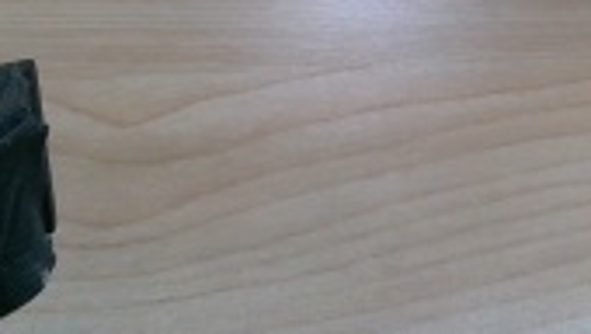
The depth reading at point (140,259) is 14.3cm.
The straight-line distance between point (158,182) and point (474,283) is 6.5cm.
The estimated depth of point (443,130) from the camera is 16.9cm.
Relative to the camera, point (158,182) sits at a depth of 15.4cm.
